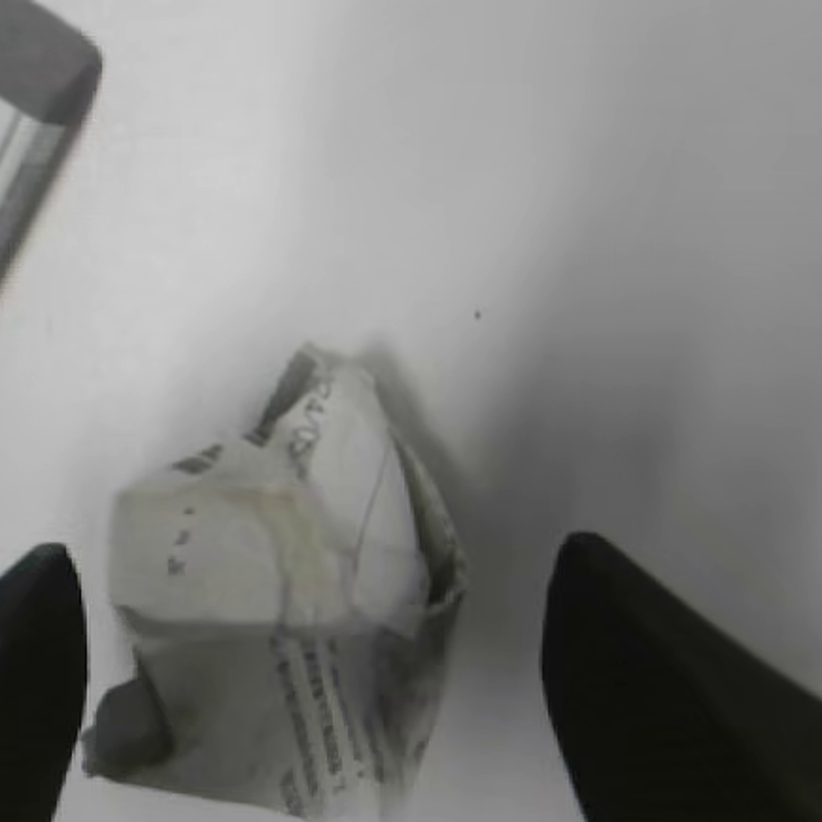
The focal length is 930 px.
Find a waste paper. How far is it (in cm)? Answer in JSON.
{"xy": [288, 626], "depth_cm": 10.5}
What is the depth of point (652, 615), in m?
0.097
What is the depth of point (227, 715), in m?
0.116
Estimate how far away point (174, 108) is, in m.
0.119
